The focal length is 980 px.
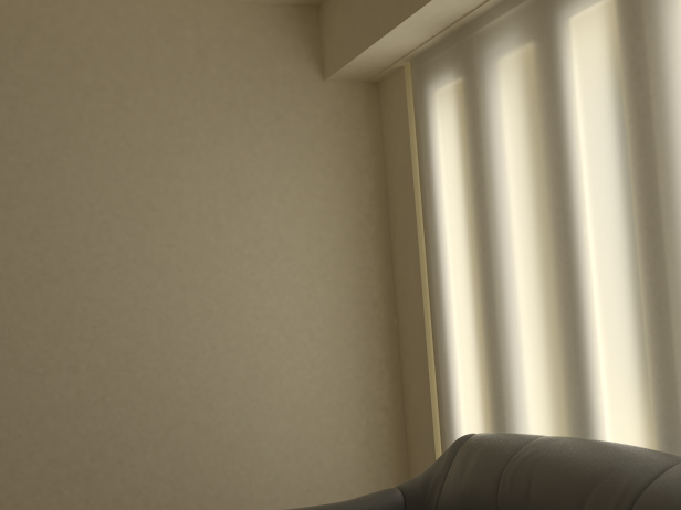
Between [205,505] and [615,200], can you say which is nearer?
[615,200]

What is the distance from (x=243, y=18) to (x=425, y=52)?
993 mm

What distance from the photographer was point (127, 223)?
4.69 meters

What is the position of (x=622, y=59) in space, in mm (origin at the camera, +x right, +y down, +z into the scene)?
(926, -643, 3241)

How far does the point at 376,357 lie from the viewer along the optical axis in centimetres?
508

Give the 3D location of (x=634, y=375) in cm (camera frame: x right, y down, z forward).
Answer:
(97, 40, 327)

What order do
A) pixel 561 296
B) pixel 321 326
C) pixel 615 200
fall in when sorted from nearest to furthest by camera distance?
pixel 615 200, pixel 561 296, pixel 321 326

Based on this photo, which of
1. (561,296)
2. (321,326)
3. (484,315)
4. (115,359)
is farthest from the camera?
(321,326)

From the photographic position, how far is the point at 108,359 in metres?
4.61

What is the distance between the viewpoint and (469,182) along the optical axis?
14.0ft

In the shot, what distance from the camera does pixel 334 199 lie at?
5070mm

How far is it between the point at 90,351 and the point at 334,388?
124 cm

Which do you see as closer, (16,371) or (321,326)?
(16,371)

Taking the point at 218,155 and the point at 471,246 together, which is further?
the point at 218,155

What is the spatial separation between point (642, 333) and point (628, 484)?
24.8 inches

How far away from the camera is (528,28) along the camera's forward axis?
148 inches

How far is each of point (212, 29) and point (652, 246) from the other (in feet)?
8.71

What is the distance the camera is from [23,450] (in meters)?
4.45

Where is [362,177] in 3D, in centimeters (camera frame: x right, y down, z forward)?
(11, -41, 513)

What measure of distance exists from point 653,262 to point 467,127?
1.34 m

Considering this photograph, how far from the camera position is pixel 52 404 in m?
4.51

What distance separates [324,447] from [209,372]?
2.32 feet

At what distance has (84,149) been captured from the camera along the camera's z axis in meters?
4.65
